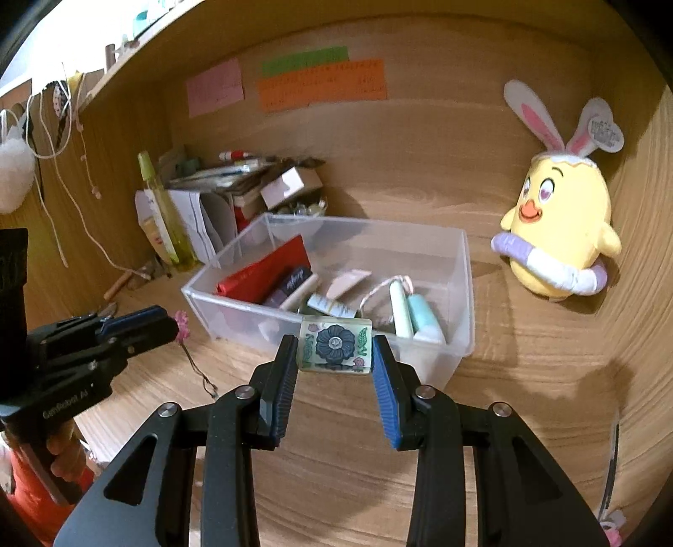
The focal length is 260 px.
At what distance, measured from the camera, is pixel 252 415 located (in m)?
0.072

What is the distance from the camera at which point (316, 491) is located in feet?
0.479

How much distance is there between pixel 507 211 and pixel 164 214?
540 mm

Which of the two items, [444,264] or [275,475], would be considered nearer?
[275,475]

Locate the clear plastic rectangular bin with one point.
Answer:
(461,290)

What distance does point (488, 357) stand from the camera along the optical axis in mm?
213

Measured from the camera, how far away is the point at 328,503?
137 millimetres

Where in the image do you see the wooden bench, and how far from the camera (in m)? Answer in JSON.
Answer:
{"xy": [526, 379], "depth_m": 0.184}

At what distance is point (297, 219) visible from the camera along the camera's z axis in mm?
324

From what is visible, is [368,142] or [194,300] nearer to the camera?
[194,300]

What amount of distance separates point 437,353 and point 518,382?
4.69 inches

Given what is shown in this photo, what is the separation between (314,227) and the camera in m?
0.322

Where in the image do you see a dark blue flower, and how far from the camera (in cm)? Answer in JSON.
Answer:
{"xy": [335, 347], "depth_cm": 12.0}

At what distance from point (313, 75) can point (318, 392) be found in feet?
1.365

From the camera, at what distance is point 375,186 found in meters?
0.391

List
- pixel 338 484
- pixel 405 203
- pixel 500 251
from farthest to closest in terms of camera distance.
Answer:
pixel 405 203 → pixel 500 251 → pixel 338 484

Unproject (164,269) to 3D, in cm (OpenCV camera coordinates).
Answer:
(-31.2, -2.0, 41.2)

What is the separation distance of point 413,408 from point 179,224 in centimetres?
43.1

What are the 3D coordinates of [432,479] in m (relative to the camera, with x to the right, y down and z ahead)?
(0.023, 0.046, 0.044)

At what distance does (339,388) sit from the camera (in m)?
0.218
